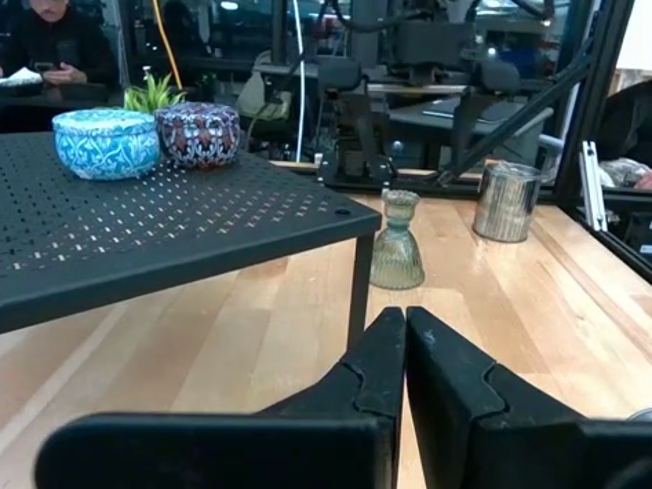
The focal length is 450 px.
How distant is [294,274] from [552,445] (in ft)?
1.46

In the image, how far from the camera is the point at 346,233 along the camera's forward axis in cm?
25.9

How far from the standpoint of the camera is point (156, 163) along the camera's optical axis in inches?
13.22

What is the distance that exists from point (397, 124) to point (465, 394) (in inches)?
43.93

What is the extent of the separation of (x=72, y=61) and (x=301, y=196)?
2.78 metres

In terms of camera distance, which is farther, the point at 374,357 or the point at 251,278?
the point at 251,278

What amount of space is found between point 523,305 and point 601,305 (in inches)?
3.47

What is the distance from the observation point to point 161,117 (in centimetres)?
33.2

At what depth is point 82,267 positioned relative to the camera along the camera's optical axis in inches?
7.68

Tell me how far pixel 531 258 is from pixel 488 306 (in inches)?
5.87

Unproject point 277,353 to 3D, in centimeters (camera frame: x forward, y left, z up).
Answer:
(36.1, 3.8, -8.7)

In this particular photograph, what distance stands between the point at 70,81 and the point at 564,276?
2.68 m

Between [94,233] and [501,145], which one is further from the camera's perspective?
[501,145]

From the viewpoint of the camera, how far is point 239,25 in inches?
121.09

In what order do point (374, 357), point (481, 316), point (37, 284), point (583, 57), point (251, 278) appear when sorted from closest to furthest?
point (374, 357), point (37, 284), point (481, 316), point (251, 278), point (583, 57)

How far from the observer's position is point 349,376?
6.8cm

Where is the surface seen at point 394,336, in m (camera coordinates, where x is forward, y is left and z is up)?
(0.084, -0.013, -0.018)

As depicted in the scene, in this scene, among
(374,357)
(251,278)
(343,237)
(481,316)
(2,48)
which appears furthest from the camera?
(2,48)

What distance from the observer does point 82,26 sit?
8.189ft

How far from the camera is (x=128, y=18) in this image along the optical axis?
8.997 ft

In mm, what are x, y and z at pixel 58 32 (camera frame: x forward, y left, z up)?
(2449, 1402, 1118)

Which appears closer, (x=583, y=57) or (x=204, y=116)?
(x=204, y=116)

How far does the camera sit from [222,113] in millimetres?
340
